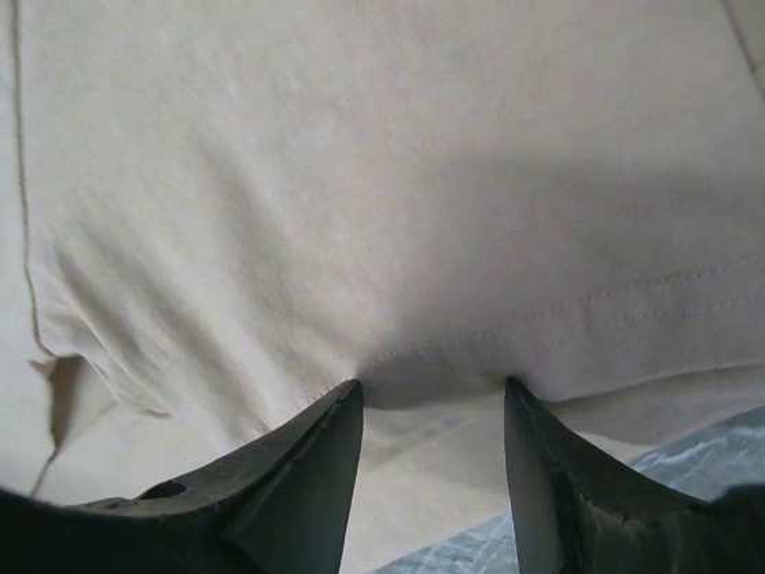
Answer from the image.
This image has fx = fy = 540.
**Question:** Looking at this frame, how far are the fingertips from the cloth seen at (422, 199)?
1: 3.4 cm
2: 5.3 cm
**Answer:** 2

